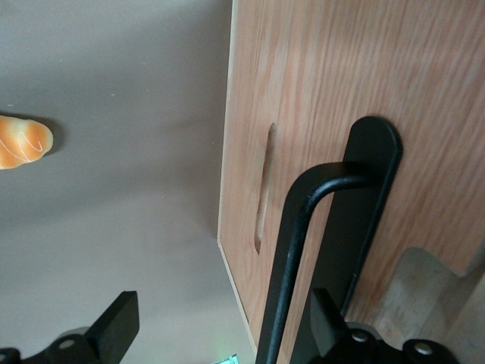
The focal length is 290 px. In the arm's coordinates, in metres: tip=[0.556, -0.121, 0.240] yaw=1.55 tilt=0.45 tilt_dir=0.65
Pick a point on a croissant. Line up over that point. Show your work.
Croissant: at (26, 139)
Spot straight below the gripper: (178, 138)
Error right in the picture ~ -0.150 m
Error up in the picture ~ 0.025 m
Picture right, in the arm's axes = (cos(yaw), sin(yaw)) = (cos(1.55), sin(1.55)) = (0.021, 1.000)
Picture up, in the arm's axes = (-sin(yaw), cos(yaw)) = (-1.000, 0.021)
Move = error right * picture right + error up * picture up = -0.150 * (0.021, 1.000) + 0.025 * (-1.000, 0.021) = (-0.028, -0.149) m
Target = tip + move = (0.556, -0.121) + (-0.028, -0.149) = (0.528, -0.270) m
Distance to move = sqrt((-0.028)**2 + (-0.149)**2) = 0.152 m
Lined up to begin with (within 0.02 m)? 0.152 >= 0.02, so no
